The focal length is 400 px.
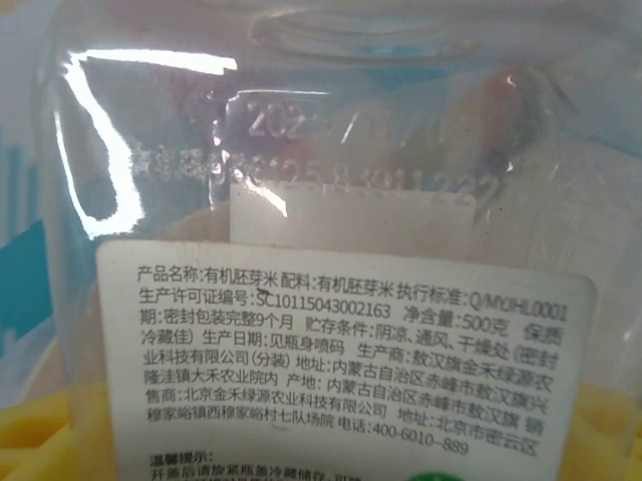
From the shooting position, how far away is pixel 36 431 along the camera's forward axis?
0.065 metres

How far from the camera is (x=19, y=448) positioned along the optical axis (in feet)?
0.195
